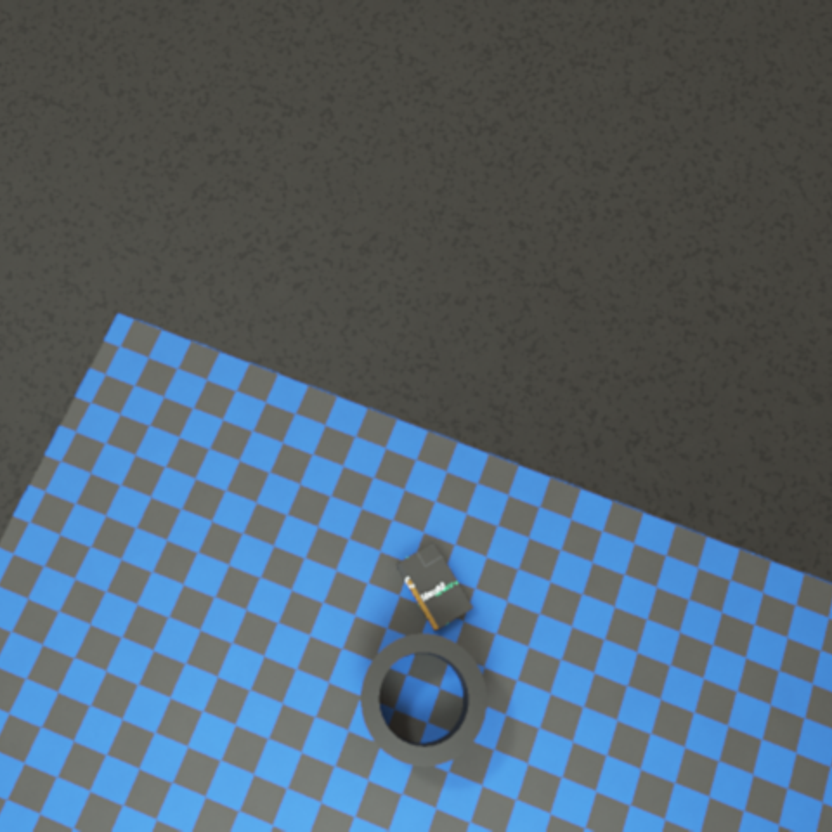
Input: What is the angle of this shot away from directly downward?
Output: around 17 deg
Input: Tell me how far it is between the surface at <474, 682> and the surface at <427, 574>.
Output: around 4 inches
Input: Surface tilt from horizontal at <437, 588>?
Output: around 0 deg
